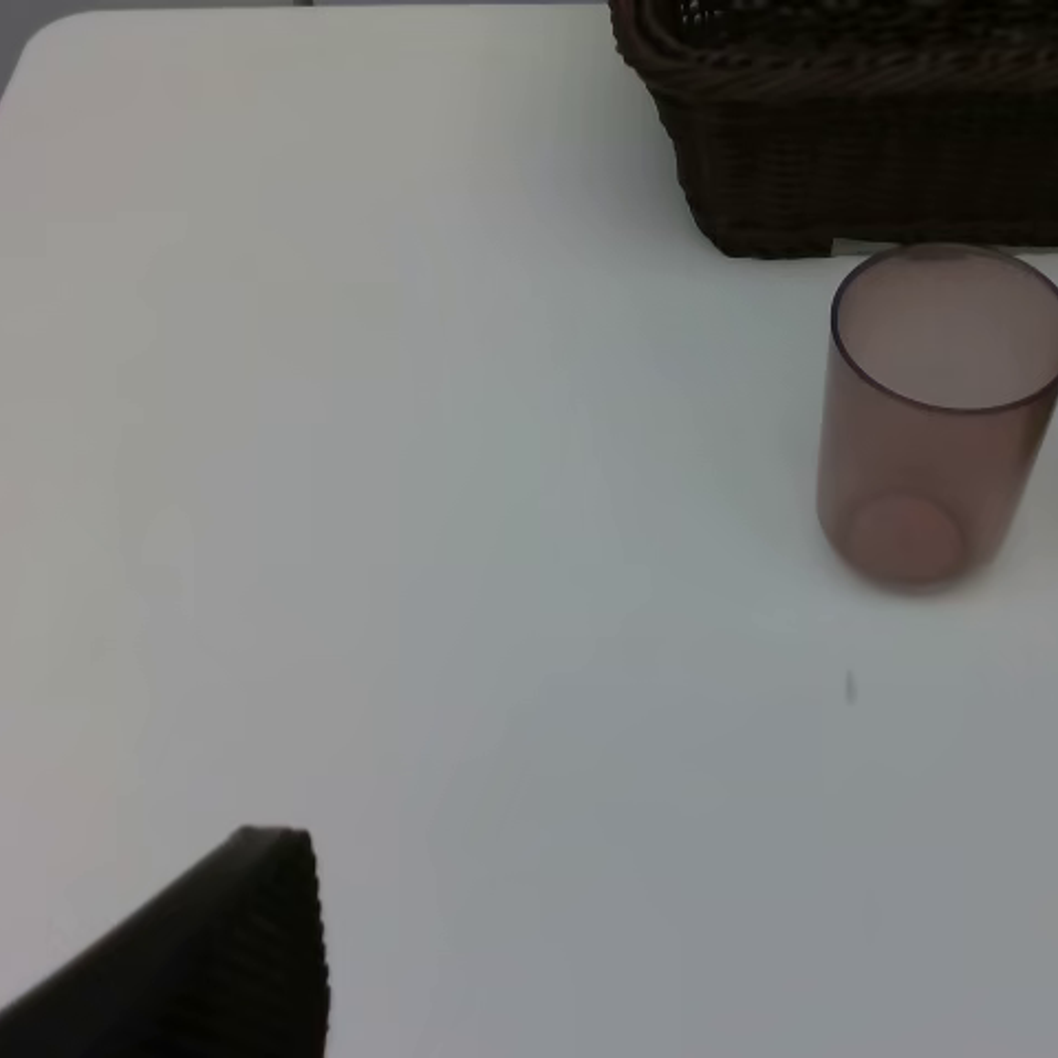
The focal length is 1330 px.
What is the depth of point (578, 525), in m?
0.454
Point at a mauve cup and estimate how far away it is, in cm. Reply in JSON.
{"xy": [946, 422], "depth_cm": 35.7}
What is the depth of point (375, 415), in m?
0.482
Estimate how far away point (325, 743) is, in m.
0.402
